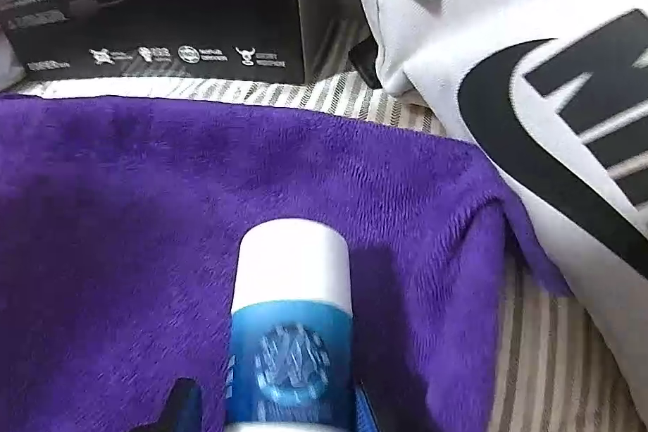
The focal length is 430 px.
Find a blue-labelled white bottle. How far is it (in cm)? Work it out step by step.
Location: (288, 394)
Opposite edges: (229, 351), (350, 356)
Apparent size = √((350 - 229)² + (356 - 351)²) = 121 px
Actual size ≈ 3.2 cm
Distance from the camera = focal length · actual size / apparent size = 430 · 3.2 / 121 = 11.4 cm
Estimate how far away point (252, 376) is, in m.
0.11
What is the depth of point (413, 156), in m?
0.14
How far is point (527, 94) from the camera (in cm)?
10.1
